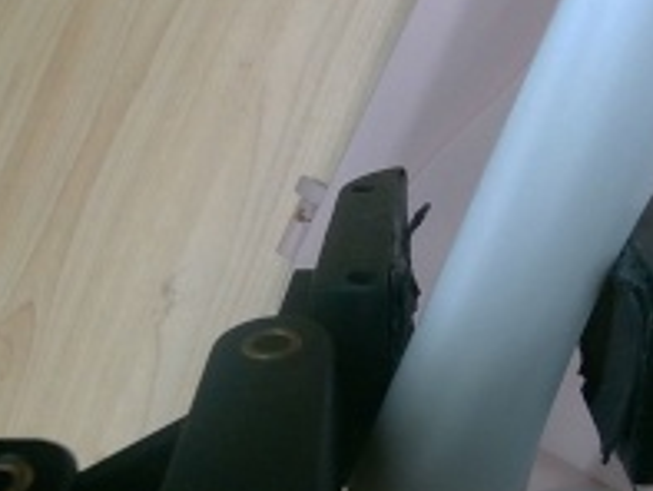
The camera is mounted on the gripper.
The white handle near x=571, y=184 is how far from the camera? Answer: 3.2 inches
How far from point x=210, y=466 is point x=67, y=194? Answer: 12.0 inches
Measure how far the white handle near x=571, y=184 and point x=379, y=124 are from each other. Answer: 8.6 inches
